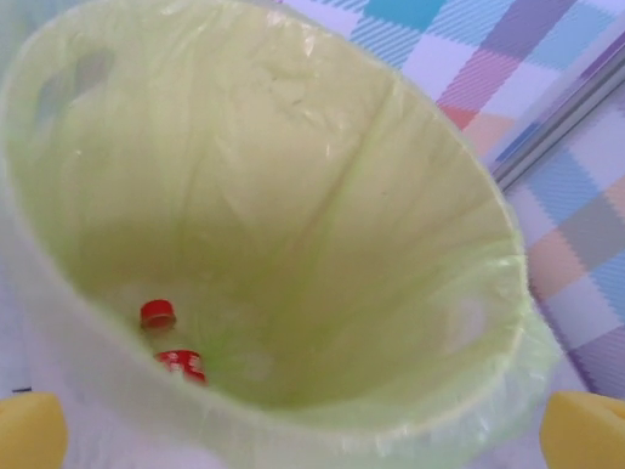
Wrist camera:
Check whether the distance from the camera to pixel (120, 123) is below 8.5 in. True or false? False.
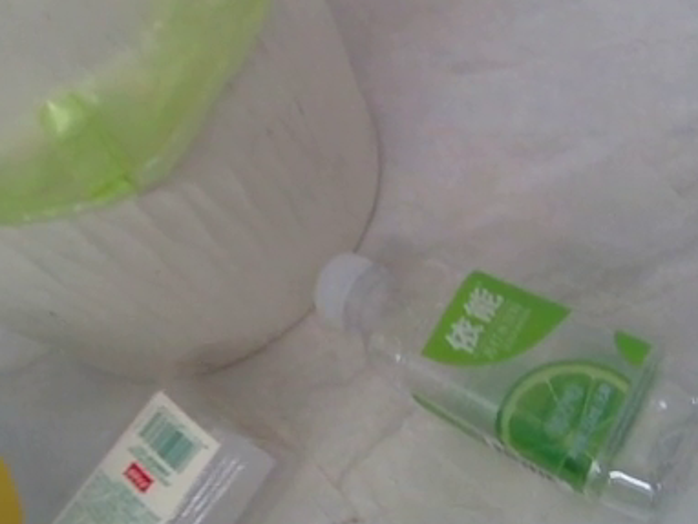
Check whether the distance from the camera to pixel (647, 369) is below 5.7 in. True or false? False.
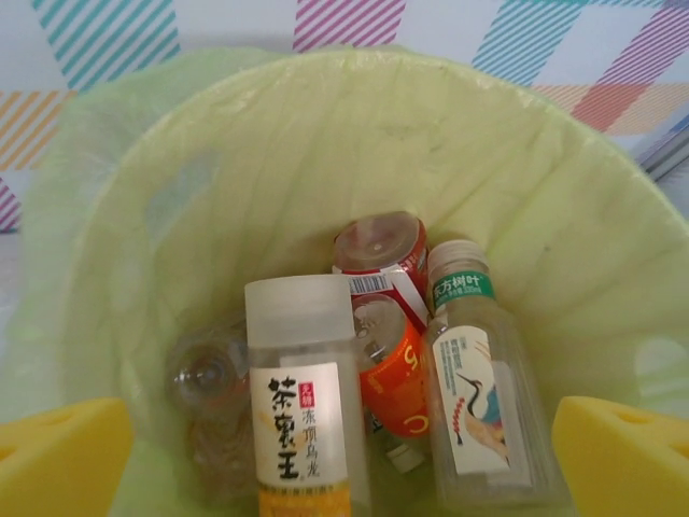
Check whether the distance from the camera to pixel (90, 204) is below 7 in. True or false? True.
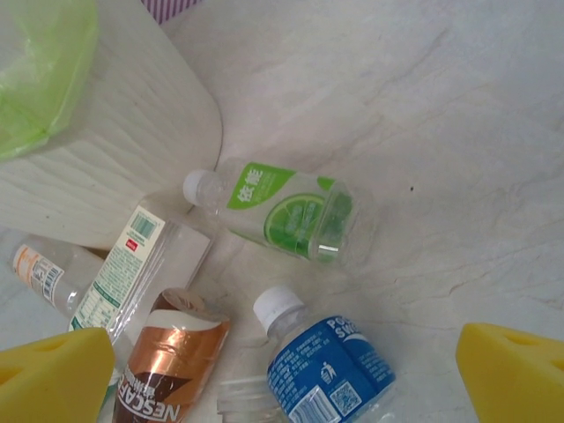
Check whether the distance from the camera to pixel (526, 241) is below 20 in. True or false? True.
